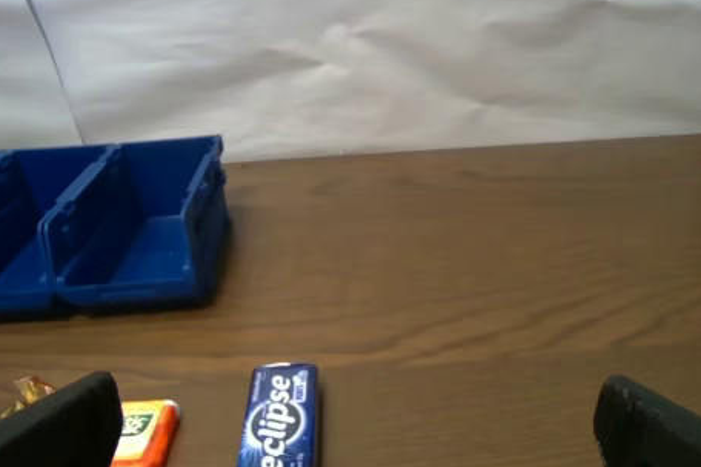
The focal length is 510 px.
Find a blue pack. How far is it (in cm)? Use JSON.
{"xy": [280, 433], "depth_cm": 25.6}
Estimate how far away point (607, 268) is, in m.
0.41
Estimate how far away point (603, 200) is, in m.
0.50
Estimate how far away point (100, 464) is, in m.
0.09
